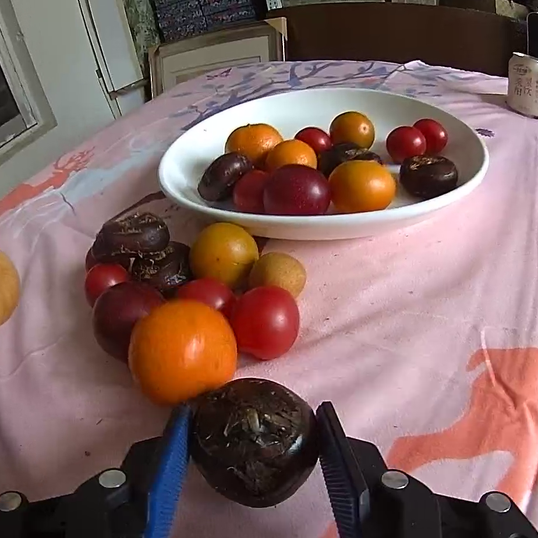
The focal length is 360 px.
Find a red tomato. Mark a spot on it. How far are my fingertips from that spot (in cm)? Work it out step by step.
Where the fingertips would meet: pixel (258, 420), depth ~ 12.9 cm
Red tomato: pixel (264, 319), depth ~ 15.1 cm
Forward = object depth - fingertip depth = 15.1 - 12.9 = 2.2 cm
Right of the fingertips ~ 0.2 cm
Down from the fingertips ~ -3.7 cm
Total distance = sqrt(forward**2 + right**2 + down**2) = sqrt(2.2**2 + 0.2**2 + (-3.7)**2) = 4.3 cm
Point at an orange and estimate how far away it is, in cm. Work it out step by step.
Pixel: (183, 348)
Edge pixels: (130, 370), (231, 329)
Size in the image = sqrt((231 - 130)**2 + (370 - 329)**2) = 109 px
True size ~ 4.2 cm
Distance from the camera = focal length * true size / size in the image = 360 * 4.2 / 109 = 13.9 cm
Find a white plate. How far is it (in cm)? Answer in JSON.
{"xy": [289, 112], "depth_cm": 32.8}
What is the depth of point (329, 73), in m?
0.512
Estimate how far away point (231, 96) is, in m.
0.490
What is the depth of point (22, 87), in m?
0.963
